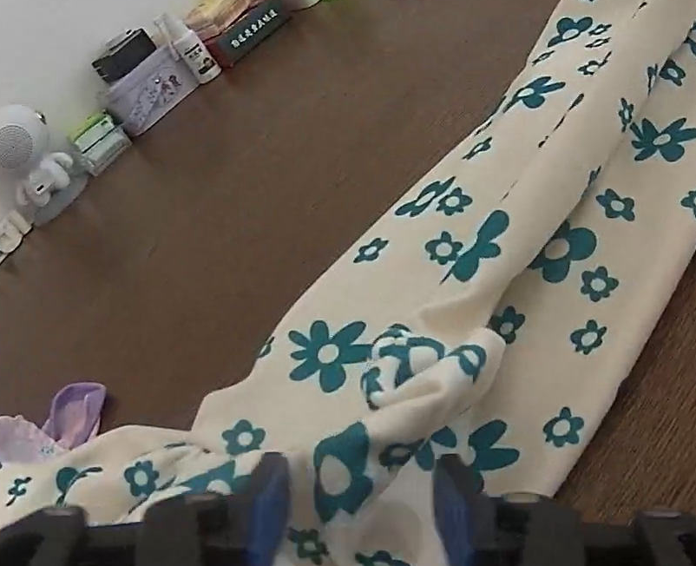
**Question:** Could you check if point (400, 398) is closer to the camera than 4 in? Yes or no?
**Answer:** No.

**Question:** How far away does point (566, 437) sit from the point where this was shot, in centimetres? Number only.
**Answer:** 17.6

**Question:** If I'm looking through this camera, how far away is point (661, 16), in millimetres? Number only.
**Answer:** 244

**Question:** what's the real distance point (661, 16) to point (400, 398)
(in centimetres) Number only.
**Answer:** 21.3

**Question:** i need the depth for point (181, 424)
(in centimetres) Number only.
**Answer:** 28.3

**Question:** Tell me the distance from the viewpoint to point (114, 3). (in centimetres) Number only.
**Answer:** 69.2

